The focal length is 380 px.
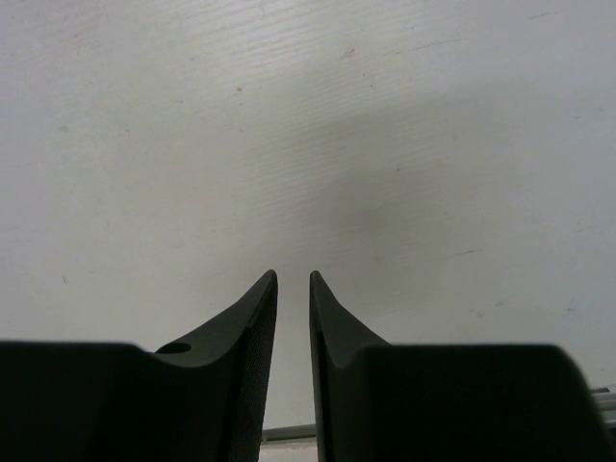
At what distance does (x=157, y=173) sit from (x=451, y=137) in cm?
18.4

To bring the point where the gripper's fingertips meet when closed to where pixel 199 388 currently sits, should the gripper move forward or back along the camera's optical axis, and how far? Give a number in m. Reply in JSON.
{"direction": "back", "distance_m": 0.102}

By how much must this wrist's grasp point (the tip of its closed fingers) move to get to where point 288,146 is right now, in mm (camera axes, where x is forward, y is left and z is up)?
(80, 6, 71)

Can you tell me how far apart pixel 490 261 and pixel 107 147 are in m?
0.263

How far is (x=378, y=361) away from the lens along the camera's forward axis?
33 mm

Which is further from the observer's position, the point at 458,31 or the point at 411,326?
the point at 411,326

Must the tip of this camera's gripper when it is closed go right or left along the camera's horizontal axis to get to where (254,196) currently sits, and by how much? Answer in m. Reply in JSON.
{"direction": "left", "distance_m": 0.029}

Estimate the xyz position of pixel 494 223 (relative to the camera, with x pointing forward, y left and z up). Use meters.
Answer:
(0.244, -0.121, 0.009)

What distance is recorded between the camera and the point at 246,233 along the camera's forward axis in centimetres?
25.9

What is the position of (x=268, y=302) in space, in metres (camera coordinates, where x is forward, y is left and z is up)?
(0.113, 0.012, -0.020)

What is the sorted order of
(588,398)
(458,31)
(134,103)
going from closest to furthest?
1. (588,398)
2. (458,31)
3. (134,103)

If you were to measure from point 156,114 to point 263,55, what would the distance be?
74mm

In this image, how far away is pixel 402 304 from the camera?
0.279 metres

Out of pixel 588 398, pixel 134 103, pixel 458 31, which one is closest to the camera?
pixel 588 398

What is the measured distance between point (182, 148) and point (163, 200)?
0.040 metres

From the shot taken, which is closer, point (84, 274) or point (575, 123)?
point (575, 123)

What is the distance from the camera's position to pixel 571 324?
0.278 m

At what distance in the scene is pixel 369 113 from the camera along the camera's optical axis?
21.6 cm

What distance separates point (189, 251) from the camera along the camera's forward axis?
269mm

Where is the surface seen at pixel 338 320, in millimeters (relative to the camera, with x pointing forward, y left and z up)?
(95, -8, -21)

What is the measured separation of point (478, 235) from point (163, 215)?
21.3cm

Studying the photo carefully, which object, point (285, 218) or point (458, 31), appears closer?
point (458, 31)

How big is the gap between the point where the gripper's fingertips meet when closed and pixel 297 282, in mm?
127

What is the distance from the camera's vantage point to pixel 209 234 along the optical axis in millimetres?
261

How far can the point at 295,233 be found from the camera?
0.256m

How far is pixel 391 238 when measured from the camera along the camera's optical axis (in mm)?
254
